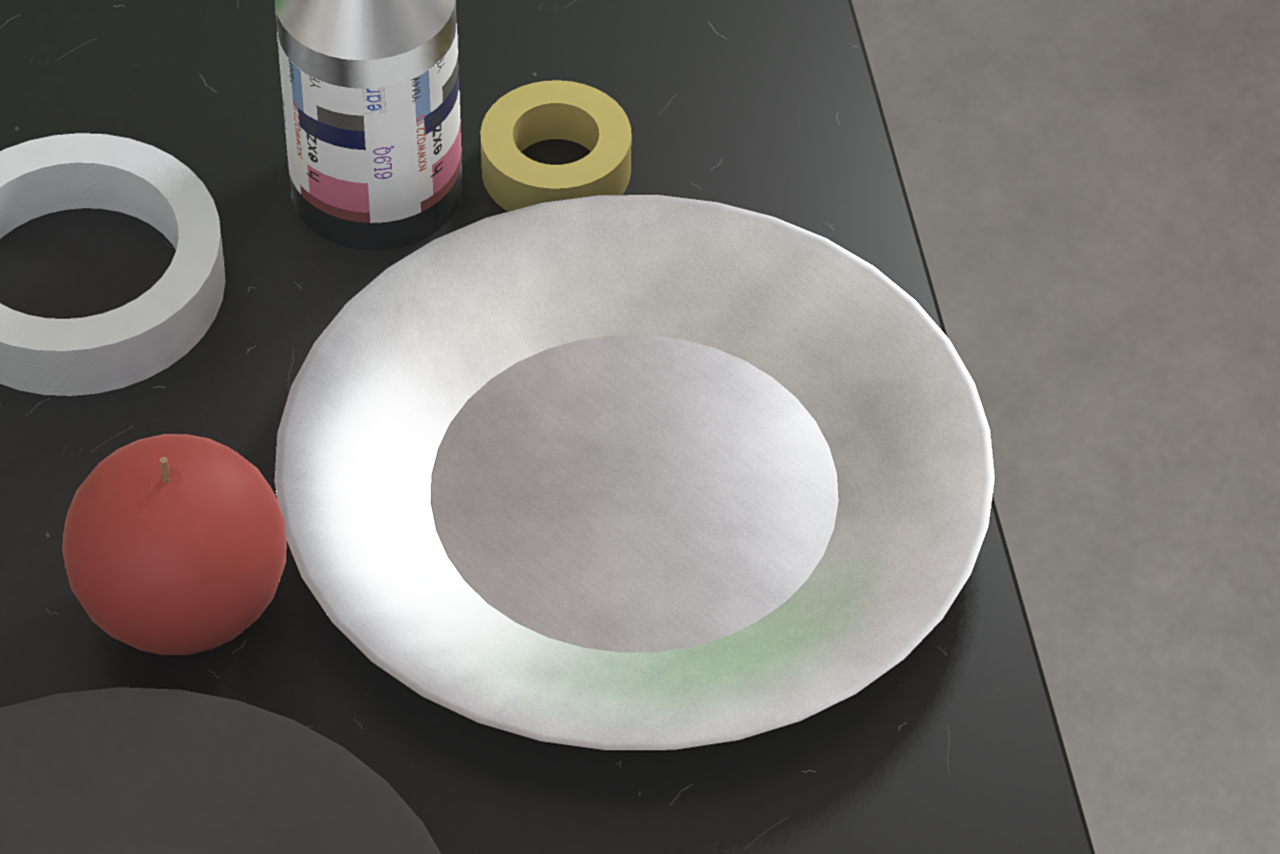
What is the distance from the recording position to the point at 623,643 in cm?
123.3

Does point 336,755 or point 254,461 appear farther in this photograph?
point 254,461

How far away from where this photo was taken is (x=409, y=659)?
1209mm

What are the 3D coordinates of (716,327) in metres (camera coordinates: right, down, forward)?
(0.027, -0.035, 1.321)

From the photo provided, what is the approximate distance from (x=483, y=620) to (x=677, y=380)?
12.7cm

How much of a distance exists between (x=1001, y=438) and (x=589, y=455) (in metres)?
1.246

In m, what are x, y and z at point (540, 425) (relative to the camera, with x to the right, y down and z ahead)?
(-0.035, -0.001, 1.294)

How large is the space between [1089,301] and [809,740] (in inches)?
55.41

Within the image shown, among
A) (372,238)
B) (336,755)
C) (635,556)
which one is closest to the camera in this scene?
(336,755)

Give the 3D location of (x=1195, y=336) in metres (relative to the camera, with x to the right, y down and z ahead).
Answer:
(0.384, -0.063, 2.565)

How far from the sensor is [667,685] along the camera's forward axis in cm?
121.5

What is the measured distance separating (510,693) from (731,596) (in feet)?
0.292

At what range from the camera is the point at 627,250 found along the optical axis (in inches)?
52.46

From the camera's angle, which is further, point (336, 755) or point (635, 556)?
point (635, 556)

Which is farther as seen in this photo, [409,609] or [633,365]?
[633,365]

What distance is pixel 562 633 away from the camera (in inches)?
48.65

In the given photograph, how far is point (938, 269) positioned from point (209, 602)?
4.797 ft

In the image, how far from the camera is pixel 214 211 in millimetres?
1330

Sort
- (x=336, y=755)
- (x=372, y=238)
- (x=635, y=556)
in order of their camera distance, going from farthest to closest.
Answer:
(x=372, y=238) → (x=635, y=556) → (x=336, y=755)

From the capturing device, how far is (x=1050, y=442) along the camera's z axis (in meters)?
2.502

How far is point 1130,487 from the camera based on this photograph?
2.478m

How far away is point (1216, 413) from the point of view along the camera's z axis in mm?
2520

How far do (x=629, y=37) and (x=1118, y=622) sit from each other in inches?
41.99
